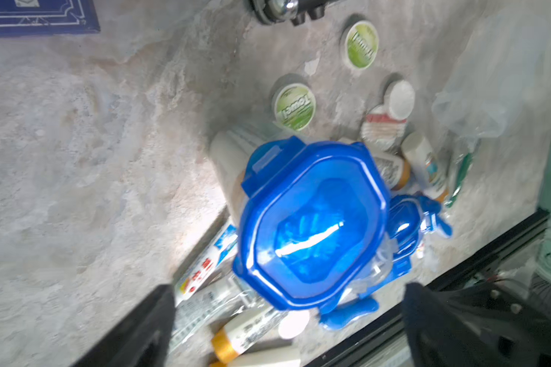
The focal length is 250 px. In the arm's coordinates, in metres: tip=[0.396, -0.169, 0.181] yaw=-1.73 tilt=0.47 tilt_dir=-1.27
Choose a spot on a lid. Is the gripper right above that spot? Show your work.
Lid: at (324, 204)
Going straight down, the gripper lands at: (263, 247)
Gap right in the picture ≈ 0.033 m
Gap up in the picture ≈ 0.014 m
Picture right, in the arm's axes = (cos(yaw), sin(yaw)) = (cos(-1.73), sin(-1.73)) = (-0.159, -0.987)
Picture up, in the arm's axes = (-sin(yaw), cos(yaw)) = (0.987, -0.159)
Move = gap right × picture right + gap up × picture up = 0.033 × (-0.159, -0.987) + 0.014 × (0.987, -0.159) = (0.009, -0.035) m
Goal = tip + move = (0.396, -0.169) + (0.009, -0.035) = (0.405, -0.204) m
Distance to move = √(0.009² + (-0.035)²) = 0.036 m
Lined up (within 0.02 m)? 0.036 ≥ 0.02, so no
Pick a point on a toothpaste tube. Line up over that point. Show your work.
Toothpaste tube: at (221, 248)
Going straight down, the gripper lands at: (263, 247)
Gap right in the picture ≈ -0.001 m
Gap up in the picture ≈ -0.086 m
Picture right, in the arm's axes = (cos(yaw), sin(yaw)) = (cos(-1.73), sin(-1.73)) = (-0.159, -0.987)
Picture up, in the arm's axes = (-sin(yaw), cos(yaw)) = (0.987, -0.159)
Move = gap right × picture right + gap up × picture up = -0.001 × (-0.159, -0.987) + (-0.086) × (0.987, -0.159) = (-0.085, 0.015) m
Goal = tip + move = (0.396, -0.169) + (-0.085, 0.015) = (0.311, -0.154) m
Distance to move = √((-0.085)² + 0.015²) = 0.086 m
Already lined up (within 0.02 m)? 0.086 ≥ 0.02, so no
